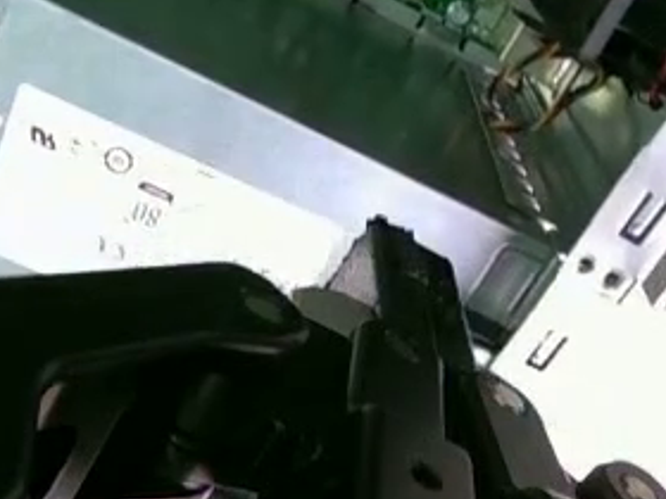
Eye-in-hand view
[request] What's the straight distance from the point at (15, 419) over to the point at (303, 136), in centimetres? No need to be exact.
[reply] approximately 14 centimetres
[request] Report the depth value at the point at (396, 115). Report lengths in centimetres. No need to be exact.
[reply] approximately 25 centimetres
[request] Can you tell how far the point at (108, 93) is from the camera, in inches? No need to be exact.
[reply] approximately 8 inches
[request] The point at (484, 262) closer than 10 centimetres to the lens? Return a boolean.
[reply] false
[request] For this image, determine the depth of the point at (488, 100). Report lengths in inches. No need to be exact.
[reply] approximately 12 inches
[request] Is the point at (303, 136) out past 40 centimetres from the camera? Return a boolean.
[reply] false
